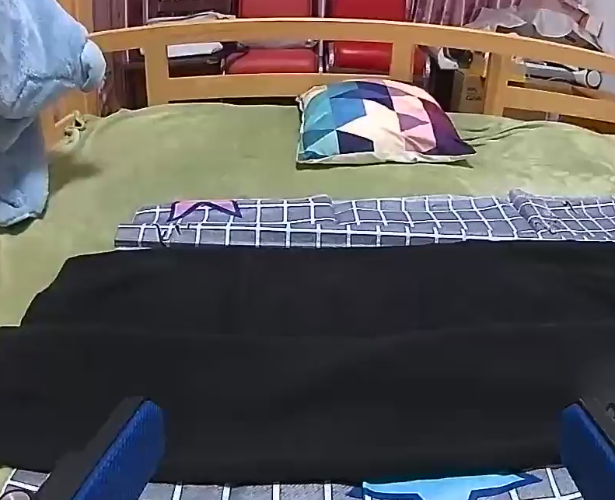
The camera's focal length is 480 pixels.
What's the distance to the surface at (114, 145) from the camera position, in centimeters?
Estimated at 106.2 centimeters.
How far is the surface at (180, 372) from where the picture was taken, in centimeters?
Depth: 45.8 centimeters.
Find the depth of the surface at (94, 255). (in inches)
Estimated at 25.6 inches.
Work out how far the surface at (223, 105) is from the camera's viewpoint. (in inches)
Depth: 47.7 inches.
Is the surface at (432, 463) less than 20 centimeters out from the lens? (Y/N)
N.
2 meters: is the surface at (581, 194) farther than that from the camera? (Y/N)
N.
